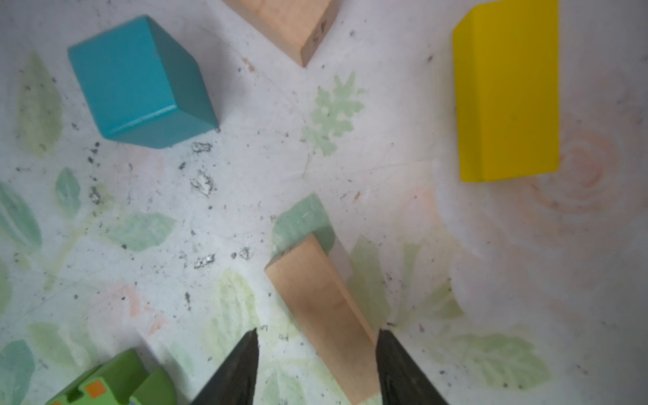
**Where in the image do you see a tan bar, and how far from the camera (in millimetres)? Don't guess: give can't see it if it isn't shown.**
column 322, row 308, 101 millimeters

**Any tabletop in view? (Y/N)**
Y

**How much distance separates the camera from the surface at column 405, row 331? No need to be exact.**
116 millimeters

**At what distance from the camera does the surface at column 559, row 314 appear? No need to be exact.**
111 millimeters

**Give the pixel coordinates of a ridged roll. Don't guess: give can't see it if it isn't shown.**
can't see it

